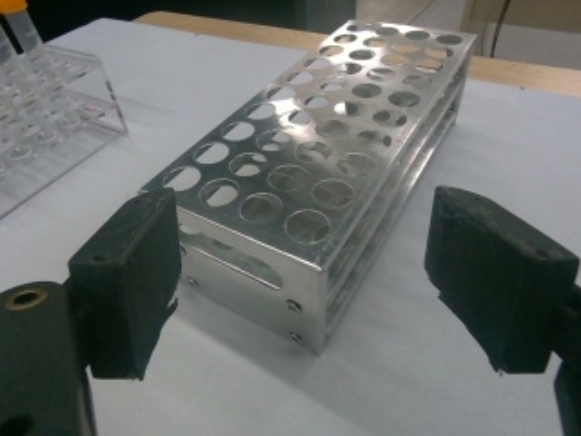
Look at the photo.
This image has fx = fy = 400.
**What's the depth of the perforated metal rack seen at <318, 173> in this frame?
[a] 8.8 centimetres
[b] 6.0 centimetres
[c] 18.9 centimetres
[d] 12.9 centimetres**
c

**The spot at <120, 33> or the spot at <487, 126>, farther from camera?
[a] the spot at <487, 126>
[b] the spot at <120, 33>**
b

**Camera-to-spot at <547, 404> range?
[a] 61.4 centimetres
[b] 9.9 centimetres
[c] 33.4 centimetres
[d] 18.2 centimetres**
d

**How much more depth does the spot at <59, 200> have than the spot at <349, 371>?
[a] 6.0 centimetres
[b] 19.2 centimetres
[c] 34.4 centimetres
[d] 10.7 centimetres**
d

